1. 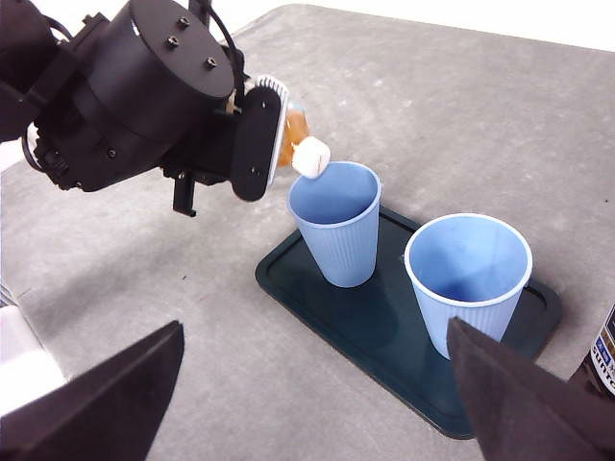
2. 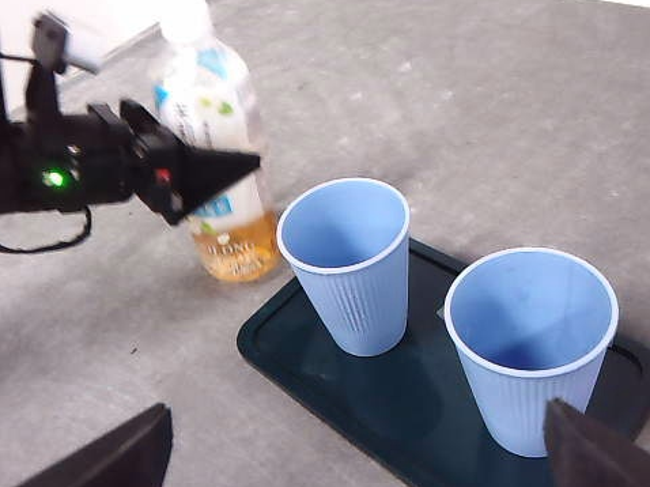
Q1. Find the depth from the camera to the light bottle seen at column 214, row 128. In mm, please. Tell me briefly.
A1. Looks like 420 millimeters.

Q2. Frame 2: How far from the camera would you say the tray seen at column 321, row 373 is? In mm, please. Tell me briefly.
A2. It's about 435 millimeters away.

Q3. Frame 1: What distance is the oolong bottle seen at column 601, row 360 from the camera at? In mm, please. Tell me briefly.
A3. Looks like 239 millimeters.

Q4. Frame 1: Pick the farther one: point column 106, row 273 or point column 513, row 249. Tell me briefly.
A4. I'd go with point column 106, row 273.

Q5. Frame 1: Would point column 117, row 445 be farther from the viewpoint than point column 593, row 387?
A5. no

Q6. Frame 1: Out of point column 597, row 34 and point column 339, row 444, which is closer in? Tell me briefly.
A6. It looks like point column 339, row 444 is nearer.

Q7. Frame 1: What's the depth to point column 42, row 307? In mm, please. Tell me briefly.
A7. Depth: 517 millimeters.

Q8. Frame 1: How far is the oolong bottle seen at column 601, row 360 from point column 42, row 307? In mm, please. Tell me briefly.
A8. approx 555 millimeters

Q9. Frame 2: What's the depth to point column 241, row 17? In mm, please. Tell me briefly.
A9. It's 904 millimeters away.

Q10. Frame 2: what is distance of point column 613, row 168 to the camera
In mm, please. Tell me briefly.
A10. I'd estimate 517 millimeters.

